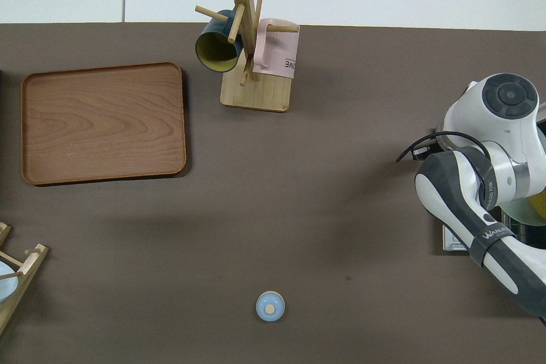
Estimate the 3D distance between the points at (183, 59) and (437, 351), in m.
0.885
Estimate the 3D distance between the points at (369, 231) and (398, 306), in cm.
18.0
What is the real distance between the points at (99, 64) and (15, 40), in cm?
21.7
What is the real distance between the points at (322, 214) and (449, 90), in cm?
42.2
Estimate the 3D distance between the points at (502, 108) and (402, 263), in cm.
45.2
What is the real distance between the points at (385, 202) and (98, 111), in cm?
69.4
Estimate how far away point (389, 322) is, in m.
0.826
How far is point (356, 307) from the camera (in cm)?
83.6
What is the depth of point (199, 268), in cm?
83.8
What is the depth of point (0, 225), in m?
0.828
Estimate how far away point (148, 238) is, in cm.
84.3
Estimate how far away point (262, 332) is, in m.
0.823
